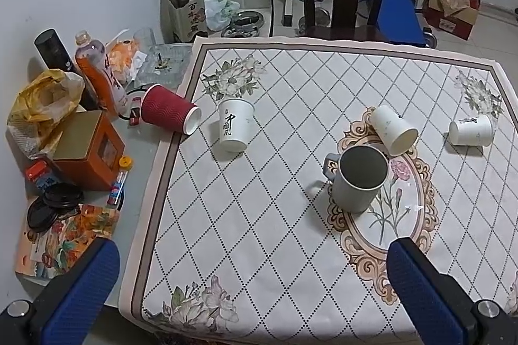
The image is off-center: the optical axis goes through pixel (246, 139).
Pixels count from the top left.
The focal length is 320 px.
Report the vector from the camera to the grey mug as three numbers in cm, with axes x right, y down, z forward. [18.3, 5.1, 50.9]
